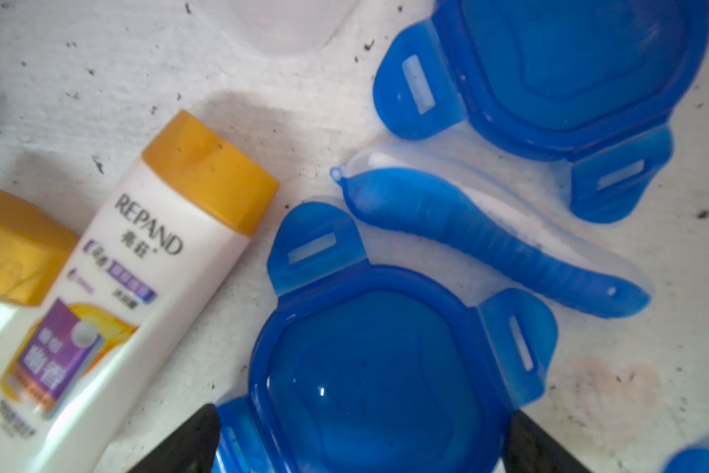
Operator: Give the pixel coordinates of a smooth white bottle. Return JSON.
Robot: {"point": [140, 277]}
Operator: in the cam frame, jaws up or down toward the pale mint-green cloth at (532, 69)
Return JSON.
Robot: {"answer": null}
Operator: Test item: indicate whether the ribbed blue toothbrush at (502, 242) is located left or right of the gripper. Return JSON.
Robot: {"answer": "right"}
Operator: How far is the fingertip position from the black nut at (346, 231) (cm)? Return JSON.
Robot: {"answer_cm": null}
